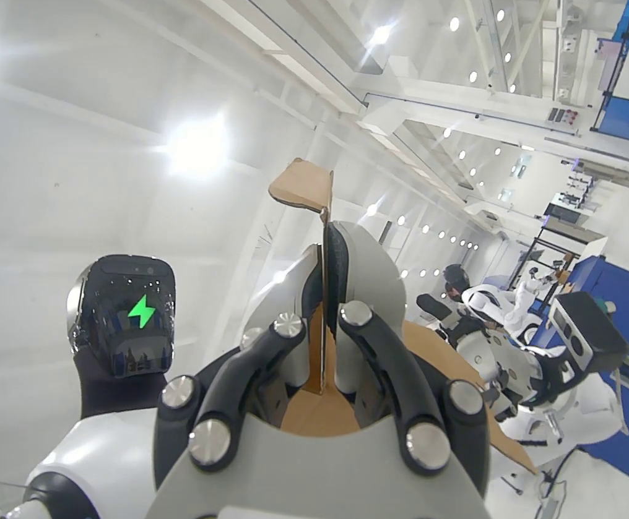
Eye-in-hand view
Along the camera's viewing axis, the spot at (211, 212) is 4.34 m out.
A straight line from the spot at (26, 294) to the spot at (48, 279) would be 0.29 m long.
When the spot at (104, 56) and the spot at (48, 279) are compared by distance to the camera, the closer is the spot at (104, 56).
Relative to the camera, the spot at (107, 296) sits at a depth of 0.47 m.
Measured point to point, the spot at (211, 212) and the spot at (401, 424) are 4.59 m apart.
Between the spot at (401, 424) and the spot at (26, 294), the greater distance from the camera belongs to the spot at (26, 294).
